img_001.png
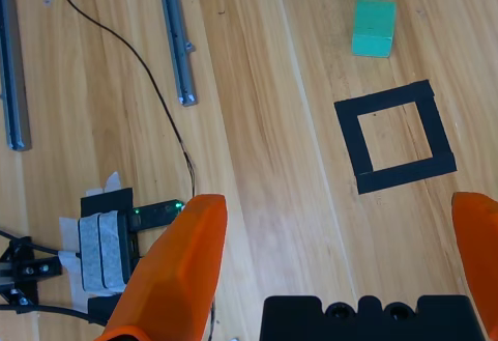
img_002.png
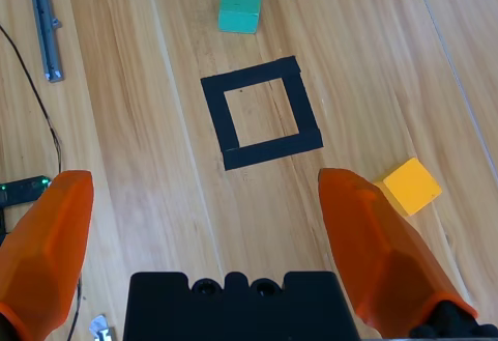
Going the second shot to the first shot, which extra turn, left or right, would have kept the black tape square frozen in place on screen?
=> right
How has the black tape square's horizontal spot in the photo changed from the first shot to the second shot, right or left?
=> left
